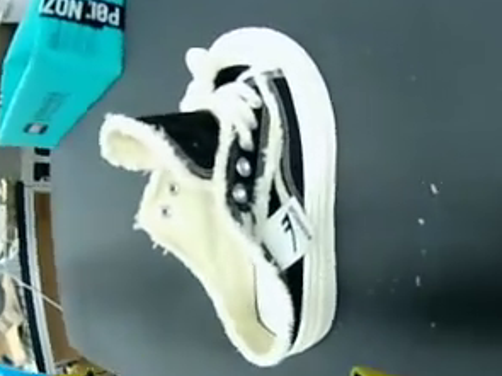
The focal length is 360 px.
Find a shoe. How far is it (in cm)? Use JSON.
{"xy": [239, 194], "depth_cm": 20.4}
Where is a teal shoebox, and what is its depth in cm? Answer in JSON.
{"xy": [65, 56], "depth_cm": 42.5}
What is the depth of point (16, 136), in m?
0.633
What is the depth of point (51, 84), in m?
0.469
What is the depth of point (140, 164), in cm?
23.6
